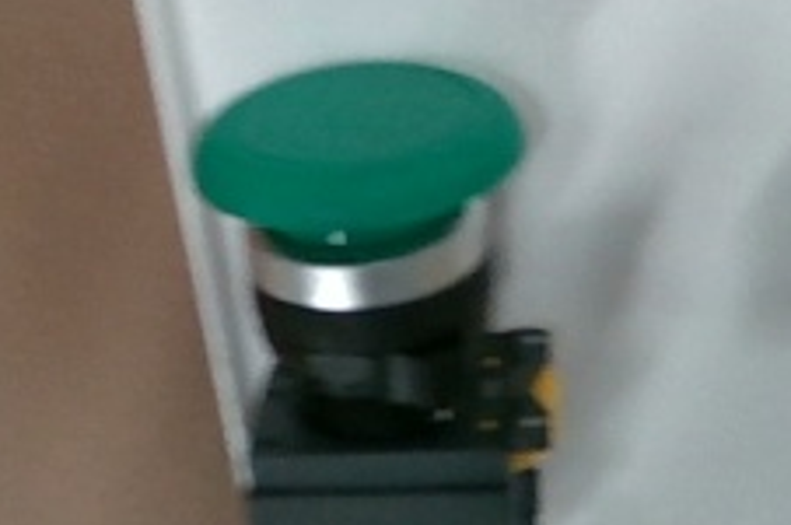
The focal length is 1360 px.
Depth estimate for the green cap, please. Tell me briefly.

Approximately 16.8 cm.

the green cap, width
Tell me briefly.

4.0 cm wide.

